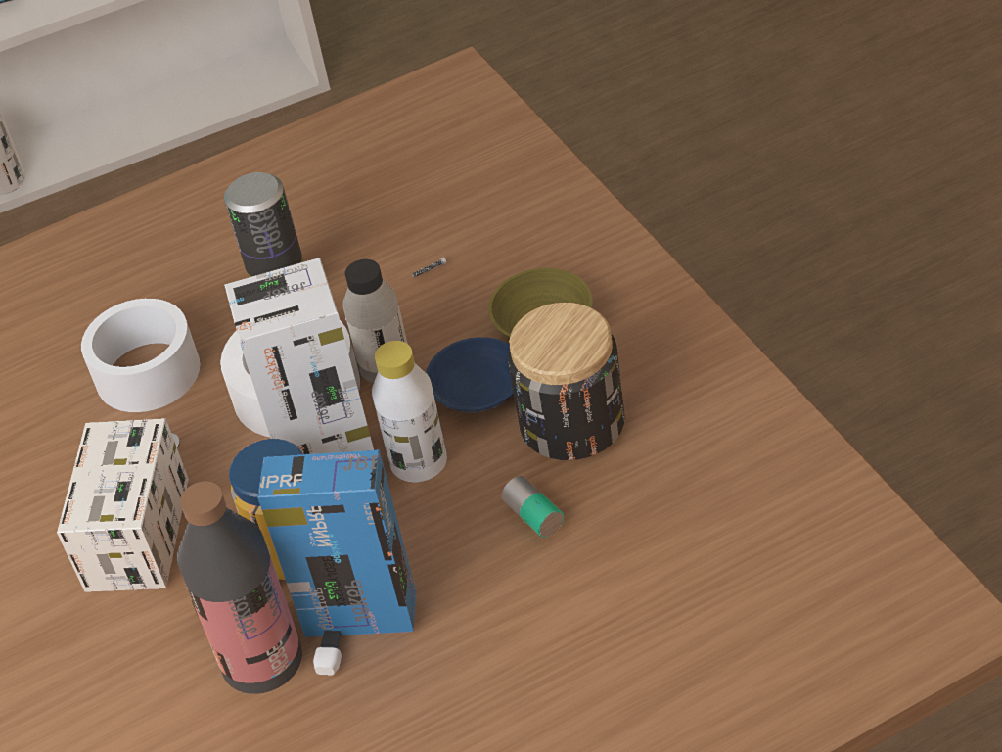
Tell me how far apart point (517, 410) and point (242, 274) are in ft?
1.174

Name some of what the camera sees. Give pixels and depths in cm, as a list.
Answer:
- bottle [407,414]: 149.2 cm
- box [339,541]: 136.6 cm

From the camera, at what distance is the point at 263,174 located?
1643 mm

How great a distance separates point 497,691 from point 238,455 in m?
0.272

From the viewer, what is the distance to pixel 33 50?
3220 millimetres

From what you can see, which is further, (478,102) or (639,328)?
(478,102)

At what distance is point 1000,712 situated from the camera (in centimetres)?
227.7

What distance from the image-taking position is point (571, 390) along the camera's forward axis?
58.30 inches

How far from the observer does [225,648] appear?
1384 mm

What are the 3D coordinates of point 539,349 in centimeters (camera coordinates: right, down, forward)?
(3.1, -2.2, 149.1)

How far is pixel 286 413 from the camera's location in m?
1.471

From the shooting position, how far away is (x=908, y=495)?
252.5 cm

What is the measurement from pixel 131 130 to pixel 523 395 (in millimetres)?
1945

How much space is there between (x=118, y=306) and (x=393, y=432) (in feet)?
1.065

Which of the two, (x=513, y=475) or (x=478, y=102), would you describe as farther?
(x=478, y=102)

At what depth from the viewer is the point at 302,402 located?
1.468 metres

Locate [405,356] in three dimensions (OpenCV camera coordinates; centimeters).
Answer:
(-7.5, -1.5, 147.2)

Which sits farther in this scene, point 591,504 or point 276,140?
point 276,140
